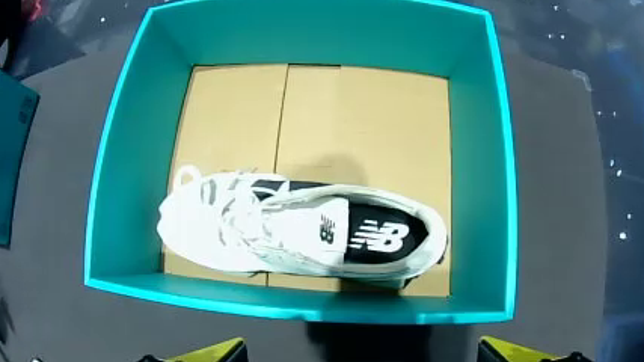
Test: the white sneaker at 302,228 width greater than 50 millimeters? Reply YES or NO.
YES

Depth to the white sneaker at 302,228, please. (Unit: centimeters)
26.3

